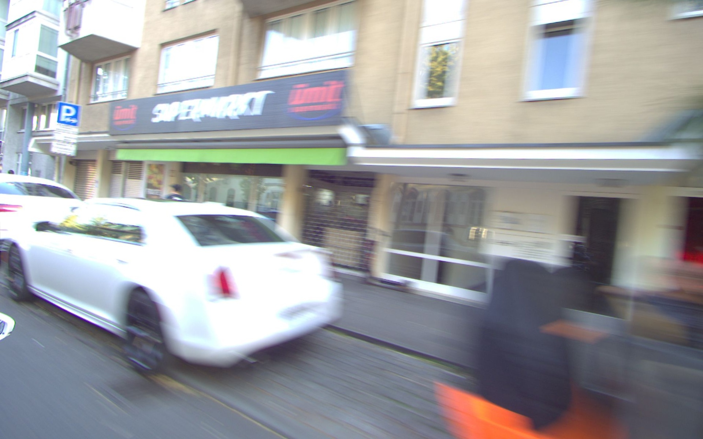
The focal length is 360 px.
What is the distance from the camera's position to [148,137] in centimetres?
1049

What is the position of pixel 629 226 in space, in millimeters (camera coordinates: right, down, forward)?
(5375, -53, 7029)

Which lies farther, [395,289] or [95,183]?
[95,183]

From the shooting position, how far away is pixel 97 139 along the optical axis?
12115 mm

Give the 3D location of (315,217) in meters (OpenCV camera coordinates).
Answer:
(-0.96, -0.30, 9.18)

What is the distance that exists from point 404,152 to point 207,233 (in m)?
3.83

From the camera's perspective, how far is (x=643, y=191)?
5.61 metres

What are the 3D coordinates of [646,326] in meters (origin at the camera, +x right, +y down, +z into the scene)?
(2.07, 0.66, 2.55)

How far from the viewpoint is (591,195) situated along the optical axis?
5.94m

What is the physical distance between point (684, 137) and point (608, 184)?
11.5ft

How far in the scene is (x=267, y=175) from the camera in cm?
975

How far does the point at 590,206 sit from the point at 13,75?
24.6m

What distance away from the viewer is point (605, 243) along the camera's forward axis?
35.7 ft

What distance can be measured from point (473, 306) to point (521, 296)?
4.76 meters

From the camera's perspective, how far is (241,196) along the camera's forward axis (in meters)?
13.9

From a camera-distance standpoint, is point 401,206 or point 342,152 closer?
point 342,152

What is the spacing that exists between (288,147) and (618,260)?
25.1ft

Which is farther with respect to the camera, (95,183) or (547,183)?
(95,183)

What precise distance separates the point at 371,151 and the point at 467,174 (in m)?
1.75

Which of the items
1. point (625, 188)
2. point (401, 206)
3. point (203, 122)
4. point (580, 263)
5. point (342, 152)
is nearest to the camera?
point (625, 188)

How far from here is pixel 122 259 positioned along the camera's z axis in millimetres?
3402

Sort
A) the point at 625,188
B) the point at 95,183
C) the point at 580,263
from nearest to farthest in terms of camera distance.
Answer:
the point at 625,188 → the point at 580,263 → the point at 95,183

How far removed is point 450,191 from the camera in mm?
8506
